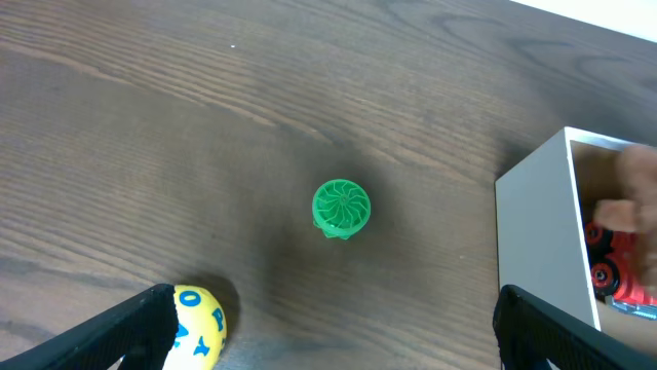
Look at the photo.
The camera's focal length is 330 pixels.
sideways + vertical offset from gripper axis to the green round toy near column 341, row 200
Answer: 0.9cm right, then 7.0cm down
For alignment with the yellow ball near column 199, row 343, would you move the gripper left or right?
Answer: left
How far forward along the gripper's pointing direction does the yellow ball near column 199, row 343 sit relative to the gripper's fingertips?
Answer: 7.0cm
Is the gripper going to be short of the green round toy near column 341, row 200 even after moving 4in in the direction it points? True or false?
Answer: true
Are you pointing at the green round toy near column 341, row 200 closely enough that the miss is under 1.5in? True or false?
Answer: false
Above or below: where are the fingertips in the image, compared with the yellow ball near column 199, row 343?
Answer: above
